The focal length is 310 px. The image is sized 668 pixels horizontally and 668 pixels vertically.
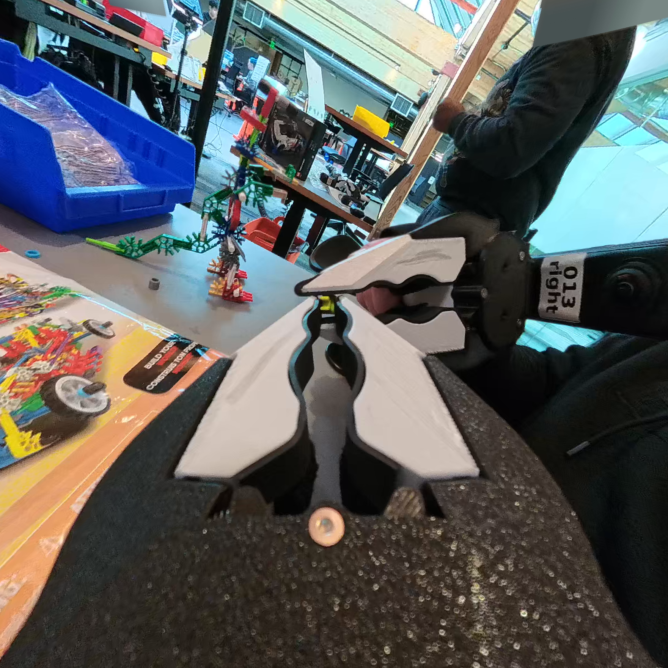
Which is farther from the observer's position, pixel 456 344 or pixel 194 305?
pixel 194 305

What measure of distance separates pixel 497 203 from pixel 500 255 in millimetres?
965

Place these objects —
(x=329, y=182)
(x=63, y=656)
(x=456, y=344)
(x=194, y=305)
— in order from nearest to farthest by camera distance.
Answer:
(x=63, y=656)
(x=456, y=344)
(x=194, y=305)
(x=329, y=182)

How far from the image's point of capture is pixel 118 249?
0.33 m

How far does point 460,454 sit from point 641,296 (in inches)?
5.59

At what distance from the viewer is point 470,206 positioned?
1.02 meters

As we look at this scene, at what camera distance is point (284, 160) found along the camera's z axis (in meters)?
1.53

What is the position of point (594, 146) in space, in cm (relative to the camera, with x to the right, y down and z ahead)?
(237.8, -171.9, 279.3)

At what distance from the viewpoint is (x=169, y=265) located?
0.36 meters

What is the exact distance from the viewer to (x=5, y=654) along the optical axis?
0.04 m

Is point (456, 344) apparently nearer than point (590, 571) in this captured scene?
No

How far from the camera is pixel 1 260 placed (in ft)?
0.83

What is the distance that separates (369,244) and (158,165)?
42.4 cm

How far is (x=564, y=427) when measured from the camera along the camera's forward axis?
278 mm

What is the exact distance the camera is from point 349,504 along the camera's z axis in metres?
0.23

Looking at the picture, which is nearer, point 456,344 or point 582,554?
point 582,554

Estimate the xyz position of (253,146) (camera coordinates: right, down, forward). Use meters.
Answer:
(-0.076, -0.177, 0.286)

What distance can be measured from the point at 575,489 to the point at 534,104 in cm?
90.8

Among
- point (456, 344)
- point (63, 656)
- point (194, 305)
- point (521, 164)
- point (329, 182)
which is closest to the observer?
point (63, 656)

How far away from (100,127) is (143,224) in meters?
0.18

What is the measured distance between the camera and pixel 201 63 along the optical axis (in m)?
2.75

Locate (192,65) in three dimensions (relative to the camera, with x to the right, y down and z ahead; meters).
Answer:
(-1.231, -2.326, 2.613)

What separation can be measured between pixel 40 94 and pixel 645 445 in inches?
29.04
